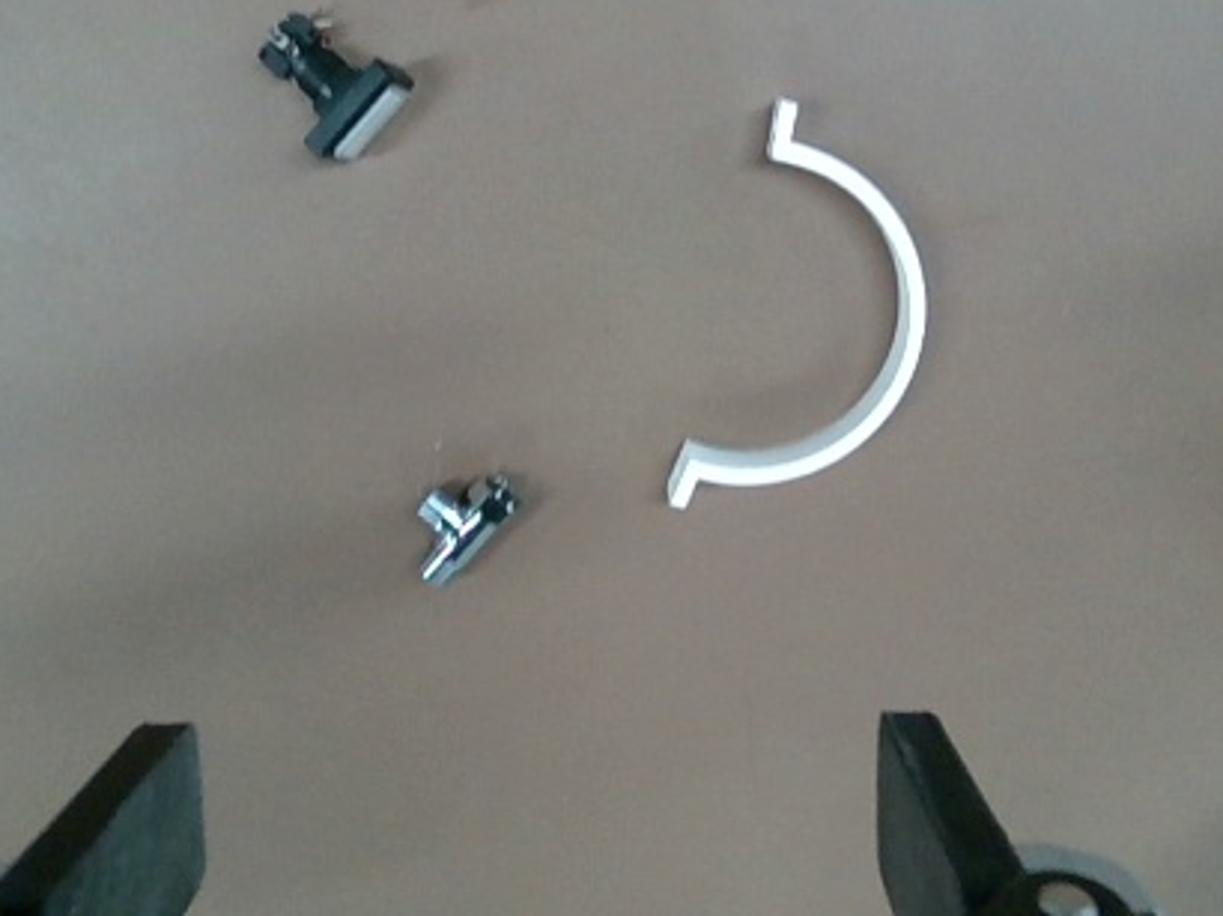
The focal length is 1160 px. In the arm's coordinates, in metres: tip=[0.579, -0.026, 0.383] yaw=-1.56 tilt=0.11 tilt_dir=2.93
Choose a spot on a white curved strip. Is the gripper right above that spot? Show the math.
White curved strip: pixel (803, 458)
Going straight down, the gripper lands at: (615, 282)
Offset right in the picture ≈ 0.087 m
Offset up in the picture ≈ -0.082 m
Picture right, in the arm's axes = (cos(yaw), sin(yaw)) = (cos(-1.56), sin(-1.56)) = (0.011, -1.000)
Picture up, in the arm's axes = (-sin(yaw), cos(yaw)) = (1.000, 0.011)
Move = offset right × picture right + offset up × picture up = 0.087 × (0.011, -1.000) + (-0.082) × (1.000, 0.011) = (-0.081, -0.088) m
Goal = tip + move = (0.579, -0.026) + (-0.081, -0.088) = (0.498, -0.114) m
Length of the move = √((-0.081)² + (-0.088)²) = 0.120 m
Lined up (within 0.02 m)? 0.120 ≥ 0.02, so no
